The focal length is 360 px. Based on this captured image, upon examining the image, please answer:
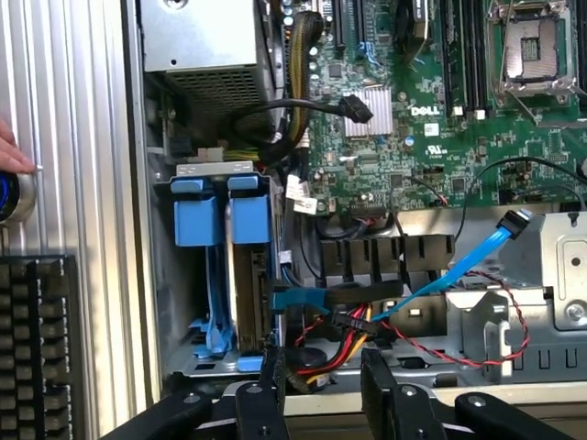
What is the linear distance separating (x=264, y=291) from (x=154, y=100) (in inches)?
5.17

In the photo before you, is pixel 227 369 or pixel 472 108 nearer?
pixel 227 369

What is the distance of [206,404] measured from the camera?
3.60 inches

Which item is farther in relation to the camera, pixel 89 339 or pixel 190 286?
pixel 89 339

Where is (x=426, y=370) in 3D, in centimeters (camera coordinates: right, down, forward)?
(9.0, 9.8, 23.9)

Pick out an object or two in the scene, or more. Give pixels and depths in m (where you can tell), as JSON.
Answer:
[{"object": "light blue flat data cable", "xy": [460, 265]}, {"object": "black keyboard", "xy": [37, 348], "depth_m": 0.340}]

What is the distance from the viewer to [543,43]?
0.334m

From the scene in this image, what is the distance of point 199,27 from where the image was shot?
0.197 meters

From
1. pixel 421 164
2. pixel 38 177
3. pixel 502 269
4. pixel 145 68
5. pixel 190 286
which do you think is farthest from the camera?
pixel 38 177

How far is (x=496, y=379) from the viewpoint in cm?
20.3

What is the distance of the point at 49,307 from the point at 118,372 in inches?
3.79

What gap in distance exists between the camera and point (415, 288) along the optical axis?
26.6cm

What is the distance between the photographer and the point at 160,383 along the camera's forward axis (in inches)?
7.84

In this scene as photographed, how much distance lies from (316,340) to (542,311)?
166 millimetres

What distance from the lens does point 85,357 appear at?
369 mm

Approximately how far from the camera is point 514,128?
13.36 inches

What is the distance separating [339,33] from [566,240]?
0.837 ft

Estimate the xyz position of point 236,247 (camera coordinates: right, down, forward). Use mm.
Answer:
(-34, 14, 214)
